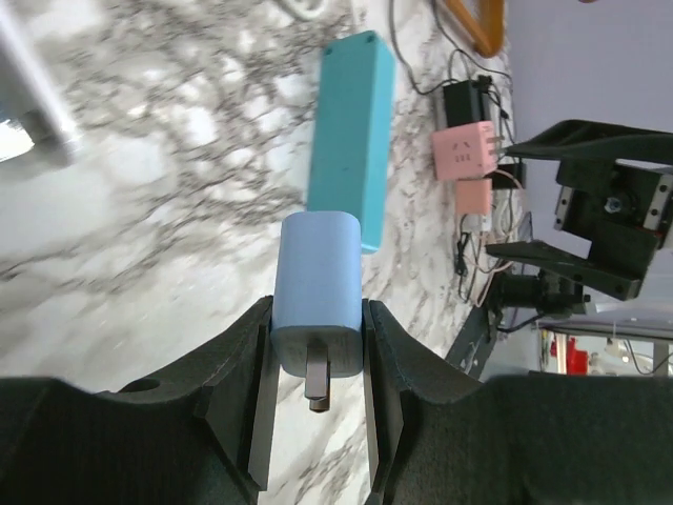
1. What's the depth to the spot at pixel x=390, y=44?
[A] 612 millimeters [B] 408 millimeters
B
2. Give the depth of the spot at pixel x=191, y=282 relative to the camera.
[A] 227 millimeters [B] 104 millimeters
A
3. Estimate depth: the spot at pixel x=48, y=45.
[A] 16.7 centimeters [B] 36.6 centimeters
A
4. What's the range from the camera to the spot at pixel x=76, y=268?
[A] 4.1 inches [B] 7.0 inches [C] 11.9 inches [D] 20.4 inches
B
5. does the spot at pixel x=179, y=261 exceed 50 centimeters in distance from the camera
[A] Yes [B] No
B
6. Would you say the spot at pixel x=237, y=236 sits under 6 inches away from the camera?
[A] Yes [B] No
B
